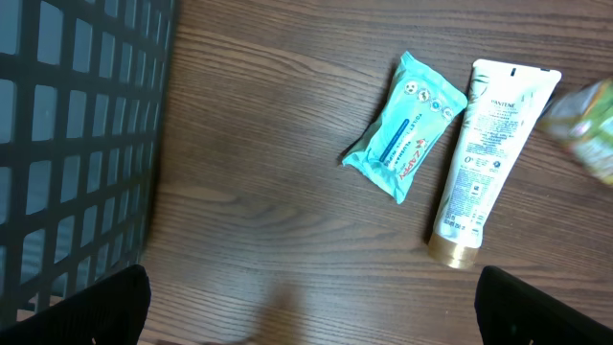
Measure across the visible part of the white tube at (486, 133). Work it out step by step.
True size ≈ 21.6 cm
Edges: (430, 254), (519, 65)
Size in pixels = √((519 - 430)² + (254 - 65)²) = 209 px
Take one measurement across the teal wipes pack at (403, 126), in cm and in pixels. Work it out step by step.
True size ≈ 12.5 cm
Edges: (369, 179), (439, 73)
Size in pixels = √((439 - 369)² + (179 - 73)²) = 127 px
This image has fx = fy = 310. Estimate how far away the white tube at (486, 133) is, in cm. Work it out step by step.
Depth = focal length · true size / size in pixels = 310 · 21.6 / 209 = 32.0 cm
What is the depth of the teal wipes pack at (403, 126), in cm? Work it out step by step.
Depth = focal length · true size / size in pixels = 310 · 12.5 / 127 = 30.5 cm
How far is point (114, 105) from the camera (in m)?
0.211
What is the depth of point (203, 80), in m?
0.329
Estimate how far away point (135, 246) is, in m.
0.299
